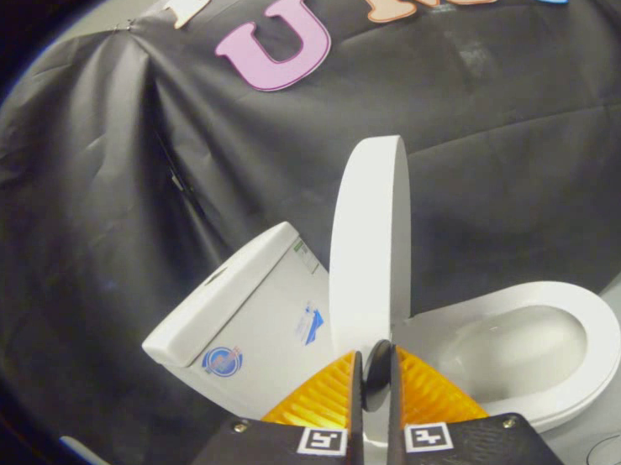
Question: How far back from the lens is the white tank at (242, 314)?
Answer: approximately 33.4 cm

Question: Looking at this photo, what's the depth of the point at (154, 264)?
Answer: approximately 58.2 cm

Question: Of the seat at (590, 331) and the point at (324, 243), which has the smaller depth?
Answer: the seat at (590, 331)

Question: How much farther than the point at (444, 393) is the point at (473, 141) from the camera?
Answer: approximately 46.0 cm

